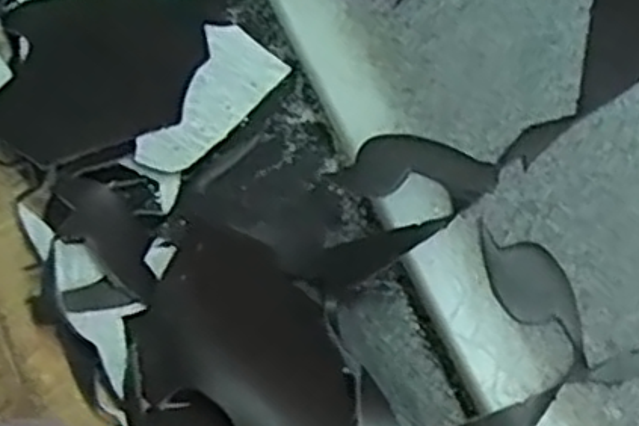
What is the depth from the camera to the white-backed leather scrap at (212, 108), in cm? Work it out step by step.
Edges: (253, 38), (150, 169)
True span parallel to the image plane ~ 9.0 cm
Span in the image = sqrt((253 - 150)**2 + (169 - 38)**2) = 167 px
Focal length ~ 900 px
Depth = focal length * true span / span in the image = 900 * 9.0 / 167 = 48.5 cm
